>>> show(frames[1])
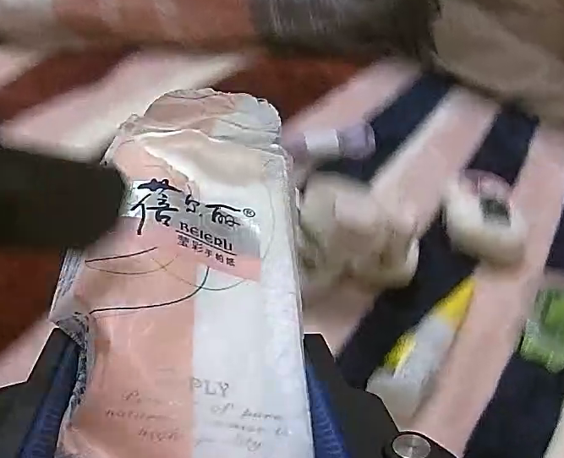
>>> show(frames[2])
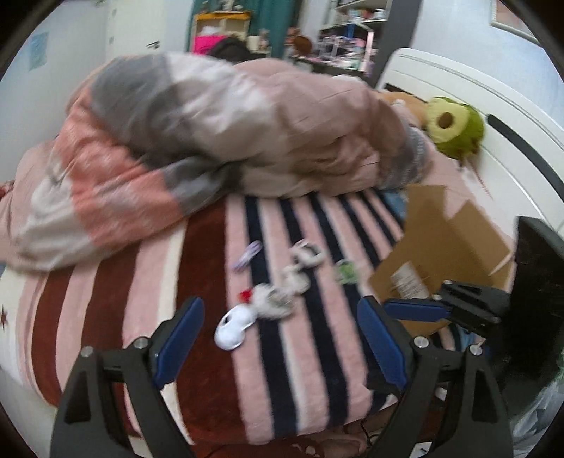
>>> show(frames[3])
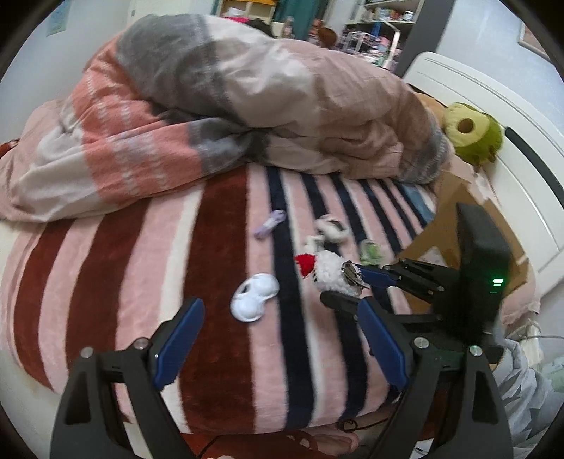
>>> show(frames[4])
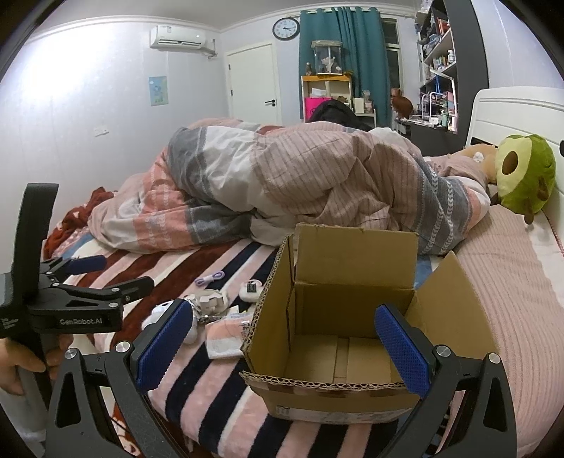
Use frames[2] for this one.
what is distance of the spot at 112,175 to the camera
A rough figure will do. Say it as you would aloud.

twenty-nine centimetres

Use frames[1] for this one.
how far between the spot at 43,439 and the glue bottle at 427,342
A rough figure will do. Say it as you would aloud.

sixteen centimetres

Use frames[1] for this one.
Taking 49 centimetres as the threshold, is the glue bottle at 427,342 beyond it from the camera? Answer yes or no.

no

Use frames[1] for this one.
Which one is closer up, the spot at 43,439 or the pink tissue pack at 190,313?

the spot at 43,439

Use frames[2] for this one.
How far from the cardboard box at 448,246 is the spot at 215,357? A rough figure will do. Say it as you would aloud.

thirty centimetres

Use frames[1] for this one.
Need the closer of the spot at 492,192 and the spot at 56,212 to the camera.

the spot at 56,212

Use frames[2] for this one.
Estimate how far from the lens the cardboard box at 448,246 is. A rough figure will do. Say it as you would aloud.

nineteen centimetres

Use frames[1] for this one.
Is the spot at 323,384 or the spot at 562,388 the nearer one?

the spot at 323,384

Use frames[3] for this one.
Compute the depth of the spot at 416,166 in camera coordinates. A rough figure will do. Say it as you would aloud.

forty-eight centimetres

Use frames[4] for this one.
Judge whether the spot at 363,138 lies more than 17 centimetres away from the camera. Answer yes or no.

yes

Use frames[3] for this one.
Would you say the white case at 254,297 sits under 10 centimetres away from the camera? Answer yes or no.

no

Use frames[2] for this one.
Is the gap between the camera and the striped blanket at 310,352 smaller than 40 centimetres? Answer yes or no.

yes

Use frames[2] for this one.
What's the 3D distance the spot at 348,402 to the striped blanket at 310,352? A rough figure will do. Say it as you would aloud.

nine centimetres

